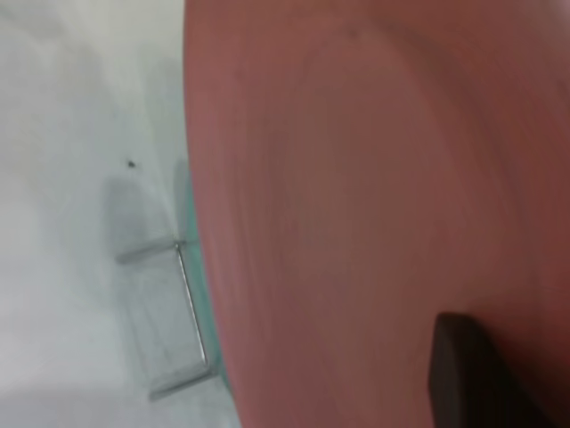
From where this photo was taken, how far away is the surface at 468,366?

about 0.100 m

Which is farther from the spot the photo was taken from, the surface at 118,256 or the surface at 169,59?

the surface at 169,59

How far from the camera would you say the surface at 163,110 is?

about 0.388 m

